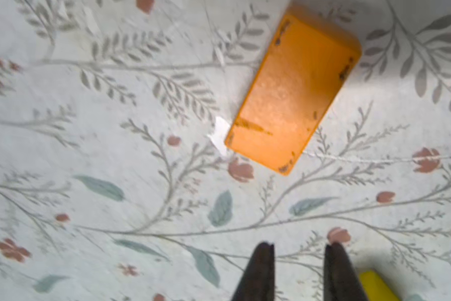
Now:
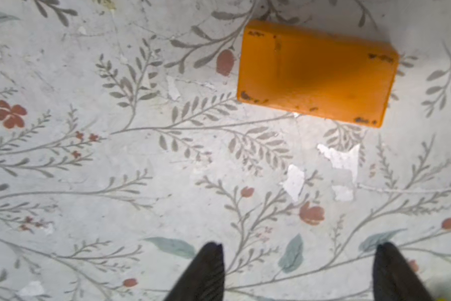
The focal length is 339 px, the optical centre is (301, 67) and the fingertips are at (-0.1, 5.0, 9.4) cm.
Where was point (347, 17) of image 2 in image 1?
out of view
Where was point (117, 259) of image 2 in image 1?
[48, 194]
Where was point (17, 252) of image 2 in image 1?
out of view
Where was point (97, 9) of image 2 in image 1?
out of view
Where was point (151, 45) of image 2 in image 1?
out of view
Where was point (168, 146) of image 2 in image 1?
[90, 84]
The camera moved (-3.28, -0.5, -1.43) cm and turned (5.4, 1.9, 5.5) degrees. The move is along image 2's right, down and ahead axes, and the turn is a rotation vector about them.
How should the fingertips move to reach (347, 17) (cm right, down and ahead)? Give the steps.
Same point in image 1: out of view, so can't triangulate
Estimated depth: about 13.3 cm
Right of the camera = (x - centre x) * depth / focal length = (347 - 301) * 13.3 / 339 = 1.8 cm
Down from the camera = (y - centre y) * depth / focal length = (17 - 67) * 13.3 / 339 = -2.0 cm
From the fingertips = (right, down, depth) - fingertips = (1.8, -2.0, 13.3) - (-0.1, 5.0, 9.4) = (1.9, -7.0, 3.9) cm
Between the fingers? no
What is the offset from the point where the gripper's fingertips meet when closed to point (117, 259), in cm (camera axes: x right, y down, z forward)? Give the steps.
Same point in image 1: (48, 194)
Lens distortion: small
Corrected for the turn = (48, 194) rotated by (-5.4, -1.9, -5.5) degrees = (34, 262)
Shift in x = 34 - 117 = -83 px
Pixels from centre = 34 - 301 = -267 px
Depth = (focal length * move right - pixels from centre * move ahead) / shift = (339 * (-3.28) - (-267) * (-1.43)) / (-83) = (-1111.92 - 381.81) / (-83) = -1493.73 / (-83) = 18.0 cm
Right of the camera: about -9.7 cm
Down from the camera: about 9.6 cm
From the fingertips = (right, down, depth) - fingertips = (-9.7, 9.6, 18.0) - (-0.1, 5.0, 9.4) = (-9.6, 4.6, 8.6) cm
Between the fingers? no
